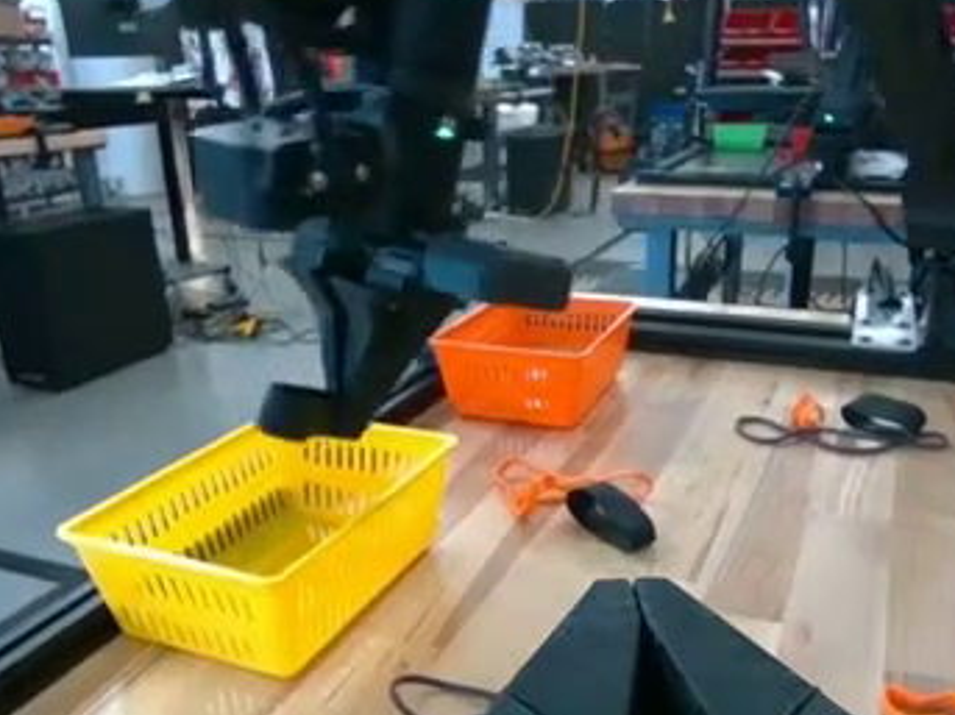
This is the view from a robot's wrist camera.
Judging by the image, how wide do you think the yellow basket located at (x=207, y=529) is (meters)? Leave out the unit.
0.164
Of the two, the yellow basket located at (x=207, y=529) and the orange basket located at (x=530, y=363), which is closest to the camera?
yellow basket
